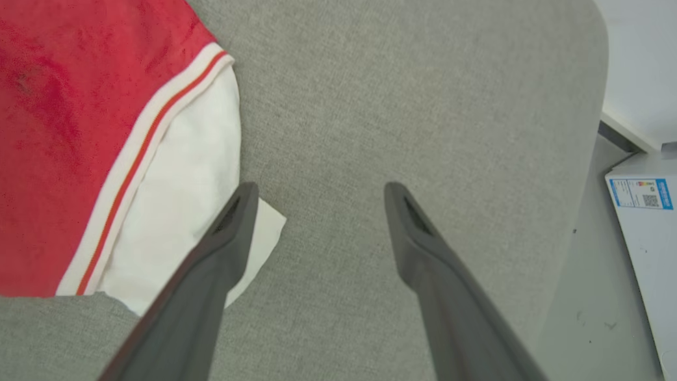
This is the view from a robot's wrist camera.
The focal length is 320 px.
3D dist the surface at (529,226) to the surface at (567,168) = 0.070 m
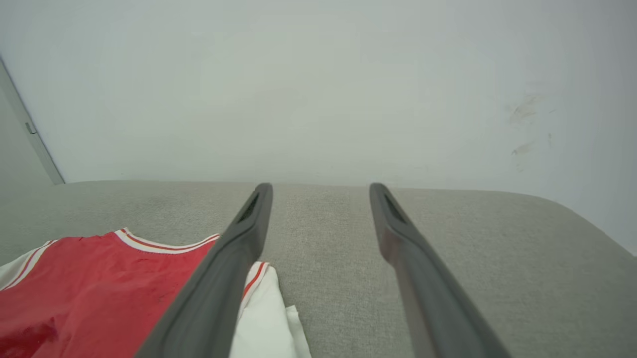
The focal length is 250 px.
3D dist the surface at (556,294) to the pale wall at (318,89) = 0.519 m
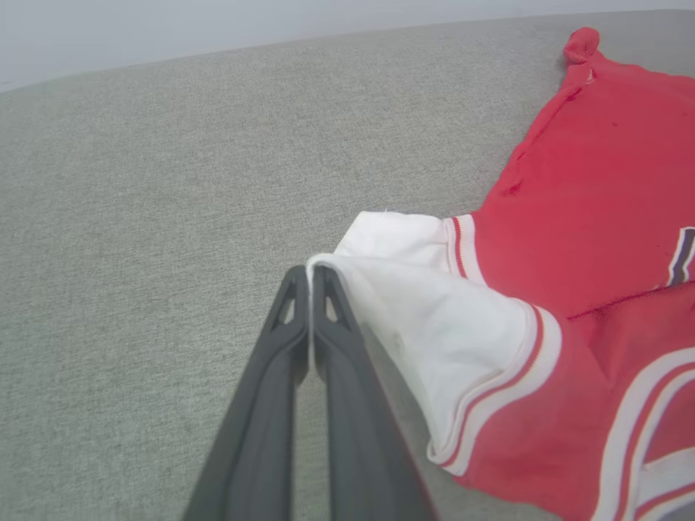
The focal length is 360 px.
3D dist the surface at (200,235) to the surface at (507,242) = 0.181 m
